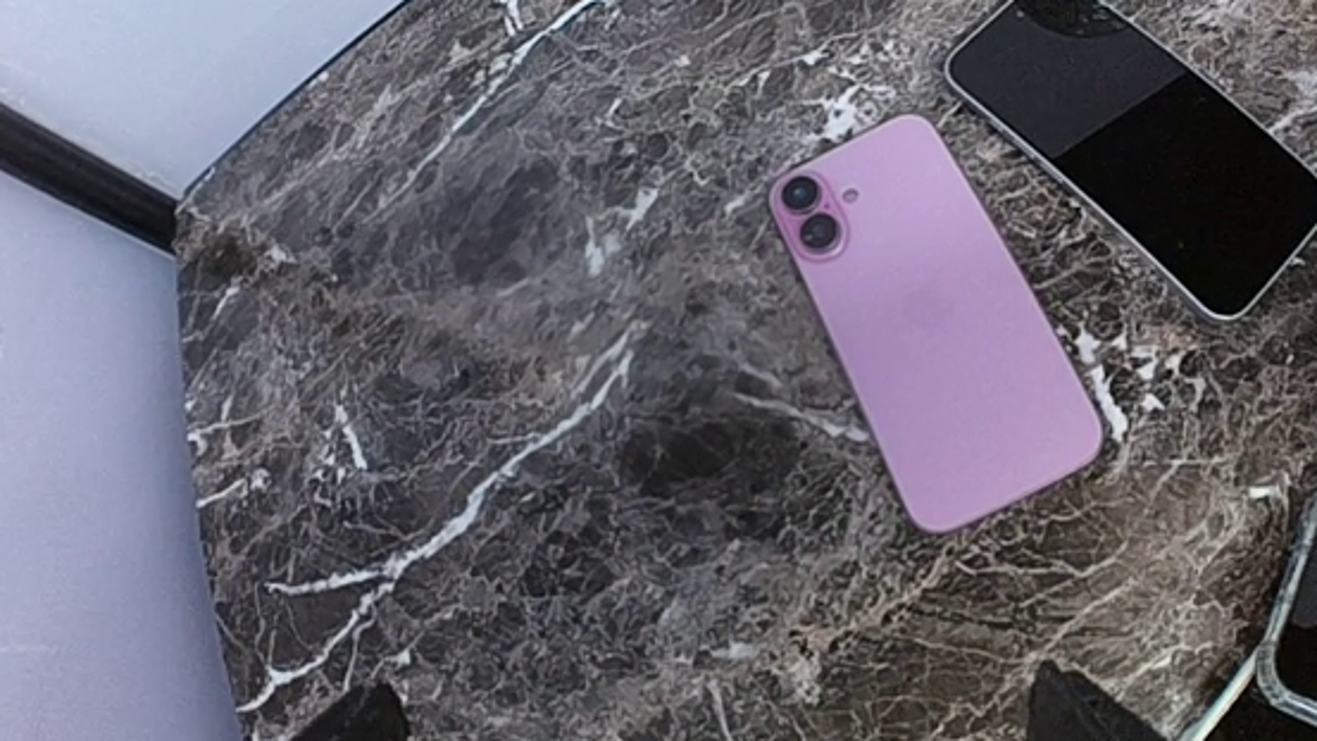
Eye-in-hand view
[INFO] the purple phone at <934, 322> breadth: 70 millimetres
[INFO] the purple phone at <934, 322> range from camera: 270 millimetres
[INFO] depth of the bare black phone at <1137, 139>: 259 millimetres
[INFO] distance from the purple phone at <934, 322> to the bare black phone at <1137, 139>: 101 millimetres
